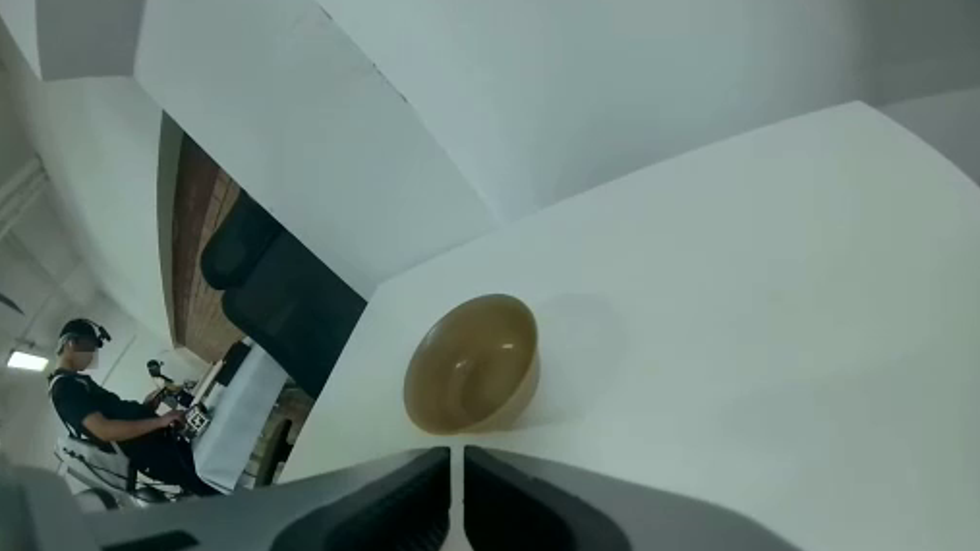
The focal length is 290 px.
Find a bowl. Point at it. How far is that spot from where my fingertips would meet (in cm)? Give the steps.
Where the fingertips would meet: at (435, 444), depth ≈ 10.7 cm
Bowl: at (472, 366), depth ≈ 24.9 cm
Forward = object depth - fingertip depth = 24.9 - 10.7 = 14.2 cm
Right of the fingertips ≈ 2.4 cm
Down from the fingertips ≈ -0.1 cm
Total distance = √(forward² + right² + down²) = √(14.2² + 2.4² + (-0.1)²) = 14.4 cm
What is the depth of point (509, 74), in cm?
38.7
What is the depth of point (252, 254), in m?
0.728
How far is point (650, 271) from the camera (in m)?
0.210
